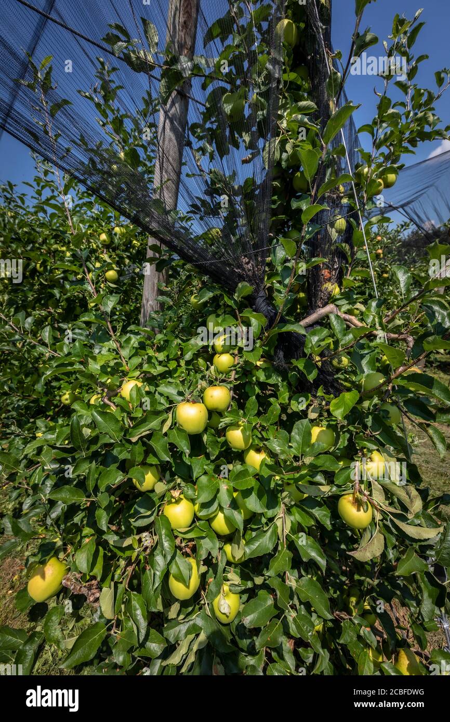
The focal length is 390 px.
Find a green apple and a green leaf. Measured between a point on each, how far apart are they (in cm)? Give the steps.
Green apple: at (183, 587), depth ≈ 71.6 cm
Green leaf: at (137, 614), depth ≈ 68.2 cm
Offset across the image ≈ 8.1 cm
Depth offset = 71.6 - 68.2 = 3.4 cm
Distance = sqrt(offset across the image^2 + depth offset^2) = sqrt(8.1^2 + 3.4^2) = 8.8 cm
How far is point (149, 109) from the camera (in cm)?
67.9
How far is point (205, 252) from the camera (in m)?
0.79
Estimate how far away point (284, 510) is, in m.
0.71
